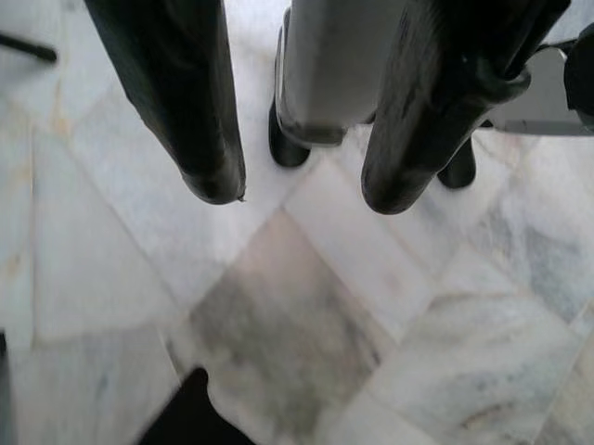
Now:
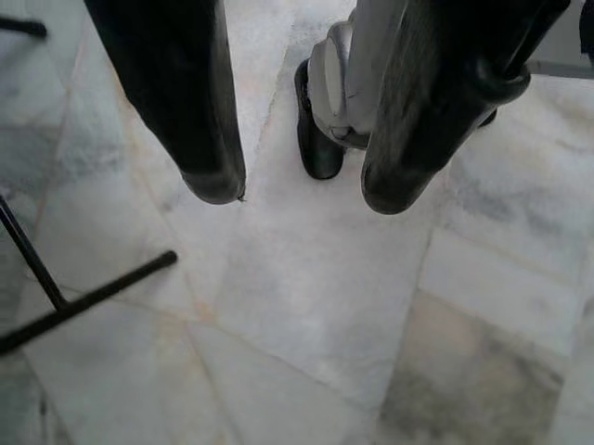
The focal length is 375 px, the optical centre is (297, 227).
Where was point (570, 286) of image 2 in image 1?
[428, 275]
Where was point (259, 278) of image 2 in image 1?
[132, 124]
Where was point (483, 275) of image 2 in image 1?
[350, 225]
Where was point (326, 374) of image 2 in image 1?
[155, 248]
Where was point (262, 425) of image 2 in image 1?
[68, 270]
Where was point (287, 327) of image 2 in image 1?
[137, 185]
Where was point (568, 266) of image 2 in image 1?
[434, 255]
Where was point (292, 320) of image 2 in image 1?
[146, 180]
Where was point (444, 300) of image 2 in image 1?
[302, 231]
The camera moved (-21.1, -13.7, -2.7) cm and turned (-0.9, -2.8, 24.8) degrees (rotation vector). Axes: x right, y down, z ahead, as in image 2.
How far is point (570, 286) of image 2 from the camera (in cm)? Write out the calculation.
Match in image 1: (428, 275)
Lens distortion: small
With the camera's turn undone = (428, 275) rotated by (0.9, 2.8, -24.8) degrees = (455, 206)
Parallax in x = 455 − 570 = -115 px
Pixels from centre = 455 − 297 = 158 px
Depth = (focal length × move right − pixels from centre × move ahead) ÷ parallax = (375 × (-21.1) − 158 × (-2.7)) ÷ (-115) = (-7912.5 − (-426.6)) ÷ (-115) = -7485.9 ÷ (-115) = 65.1 cm
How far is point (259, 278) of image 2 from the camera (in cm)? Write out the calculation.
Match in image 1: (132, 124)
Lens distortion: small
With the camera's turn undone = (132, 124) rotated by (0.9, 2.8, -24.8) degrees = (124, 194)
Parallax in x = 124 − 259 = -135 px
Pixels from centre = 124 − 297 = -173 px
Depth = (focal length × move right − pixels from centre × move ahead) ÷ parallax = (375 × (-21.1) − (-173) × (-2.7)) ÷ (-135) = (-7912.5 − 467.1) ÷ (-135) = -8379.6 ÷ (-135) = 62.1 cm
